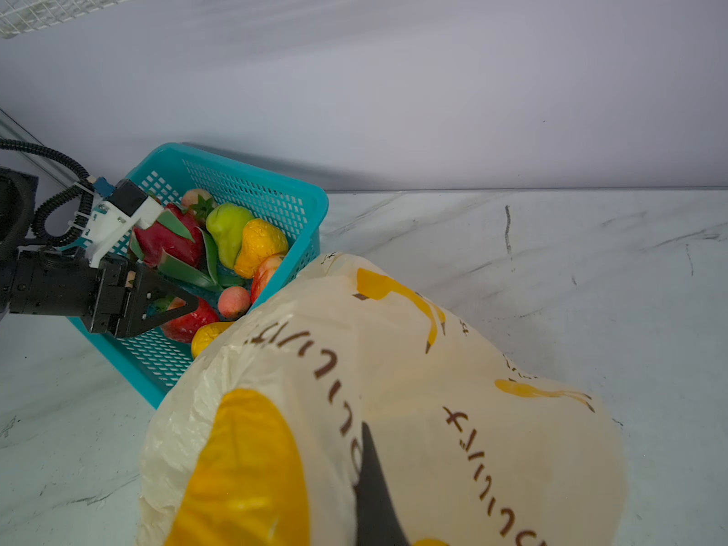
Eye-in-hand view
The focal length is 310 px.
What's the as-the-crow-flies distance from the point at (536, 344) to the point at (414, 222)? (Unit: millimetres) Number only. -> 201
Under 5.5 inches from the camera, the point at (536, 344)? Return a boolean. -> false
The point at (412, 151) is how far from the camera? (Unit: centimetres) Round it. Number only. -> 42
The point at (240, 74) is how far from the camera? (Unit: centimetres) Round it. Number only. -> 37
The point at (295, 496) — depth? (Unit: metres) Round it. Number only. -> 0.06
